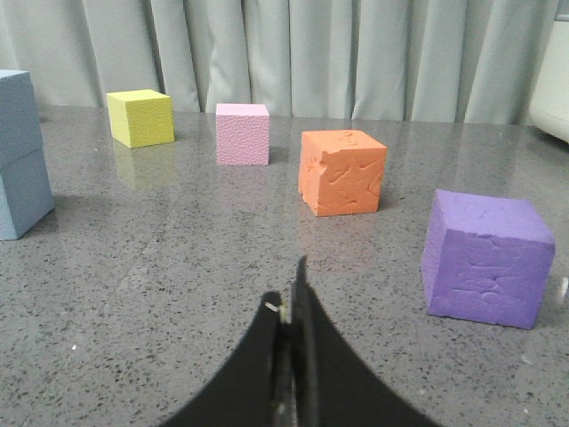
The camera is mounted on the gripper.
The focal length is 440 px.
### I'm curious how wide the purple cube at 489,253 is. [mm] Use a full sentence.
The breadth of the purple cube at 489,253 is about 75 millimetres.

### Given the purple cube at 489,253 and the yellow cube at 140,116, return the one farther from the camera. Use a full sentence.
As for the purple cube at 489,253 and the yellow cube at 140,116, the farther away is the yellow cube.

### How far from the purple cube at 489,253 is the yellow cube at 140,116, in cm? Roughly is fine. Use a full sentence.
The Euclidean distance from the yellow cube at 140,116 to the purple cube at 489,253 measures 44 centimetres.

